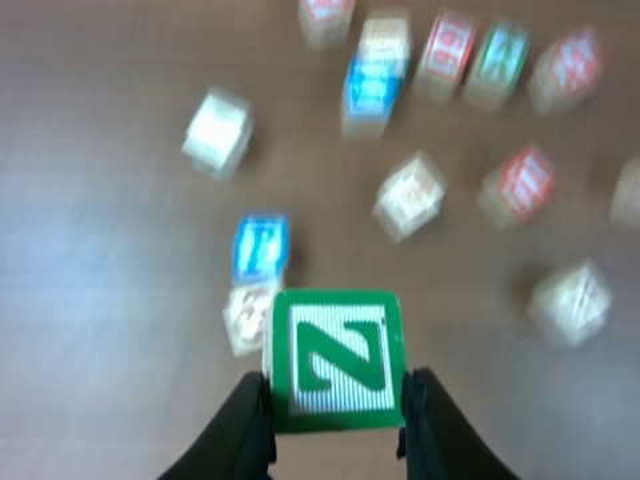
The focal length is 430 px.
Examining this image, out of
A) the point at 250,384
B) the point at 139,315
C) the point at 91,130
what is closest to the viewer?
the point at 250,384

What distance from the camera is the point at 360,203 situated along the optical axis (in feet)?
1.003

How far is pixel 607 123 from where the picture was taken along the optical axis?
322 millimetres

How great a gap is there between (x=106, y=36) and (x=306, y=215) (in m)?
0.197

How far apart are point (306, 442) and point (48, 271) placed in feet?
0.664

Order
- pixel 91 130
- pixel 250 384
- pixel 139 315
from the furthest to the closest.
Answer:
pixel 91 130 > pixel 139 315 > pixel 250 384

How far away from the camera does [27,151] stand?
30.5 cm

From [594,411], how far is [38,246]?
0.393m

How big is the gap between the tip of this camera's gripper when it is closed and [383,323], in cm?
1.9

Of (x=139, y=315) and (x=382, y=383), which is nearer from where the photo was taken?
(x=382, y=383)

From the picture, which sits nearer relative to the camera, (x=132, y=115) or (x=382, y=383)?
(x=382, y=383)

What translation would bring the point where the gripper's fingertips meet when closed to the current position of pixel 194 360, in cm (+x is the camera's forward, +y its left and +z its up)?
(19.0, 8.6, -4.5)

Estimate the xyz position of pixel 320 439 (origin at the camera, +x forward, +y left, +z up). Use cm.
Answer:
(27.9, -0.1, -12.9)

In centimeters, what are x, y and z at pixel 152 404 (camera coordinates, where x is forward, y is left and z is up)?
(28.0, 10.6, -10.5)

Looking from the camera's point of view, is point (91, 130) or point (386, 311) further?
point (91, 130)

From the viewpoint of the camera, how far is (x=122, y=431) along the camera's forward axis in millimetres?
276

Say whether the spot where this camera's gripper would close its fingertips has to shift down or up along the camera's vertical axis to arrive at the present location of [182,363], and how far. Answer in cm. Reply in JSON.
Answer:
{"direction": "down", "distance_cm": 4.6}

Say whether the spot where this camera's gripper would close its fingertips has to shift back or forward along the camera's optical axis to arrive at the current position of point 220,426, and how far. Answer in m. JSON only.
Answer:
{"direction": "back", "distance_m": 0.026}

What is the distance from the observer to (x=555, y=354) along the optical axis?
0.292m

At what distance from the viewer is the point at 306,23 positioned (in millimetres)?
327

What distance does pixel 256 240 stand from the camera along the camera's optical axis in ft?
0.881

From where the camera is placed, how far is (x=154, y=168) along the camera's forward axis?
0.306m

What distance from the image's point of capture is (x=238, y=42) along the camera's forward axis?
323 mm

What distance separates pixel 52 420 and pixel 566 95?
0.420m

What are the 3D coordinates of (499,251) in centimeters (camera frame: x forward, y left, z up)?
(30.3, -12.8, -0.8)

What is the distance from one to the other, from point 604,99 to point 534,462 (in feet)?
0.900

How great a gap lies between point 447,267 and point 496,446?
123 millimetres
